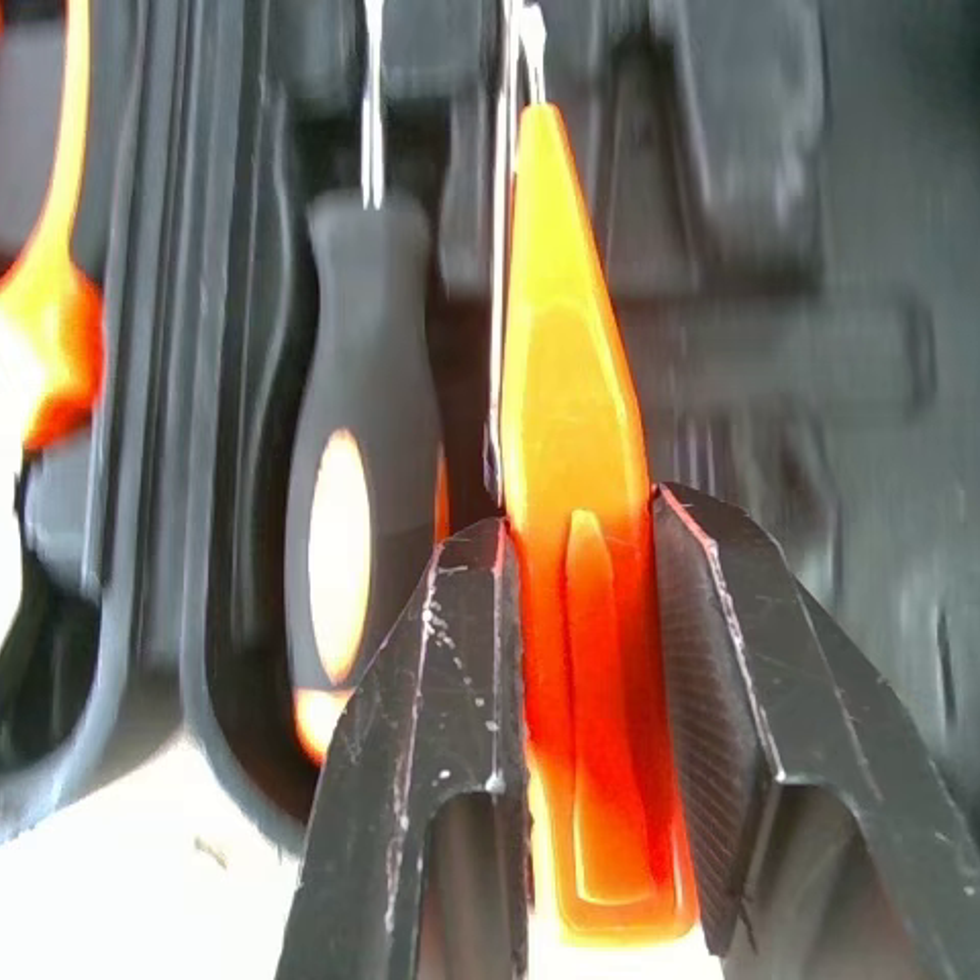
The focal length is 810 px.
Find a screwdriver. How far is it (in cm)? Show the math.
Location: (368, 448)
Edges: (308, 378), (432, 386)
Apparent span = sqrt((432 - 308)^2 + (386 - 378)^2) = 124 px
Actual span: about 1.8 cm
Depth = focal length * actual span / apparent span = 810 * 1.8 / 124 = 11.8 cm
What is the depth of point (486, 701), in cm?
6.2
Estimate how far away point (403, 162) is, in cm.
12.8
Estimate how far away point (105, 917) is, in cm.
13.6
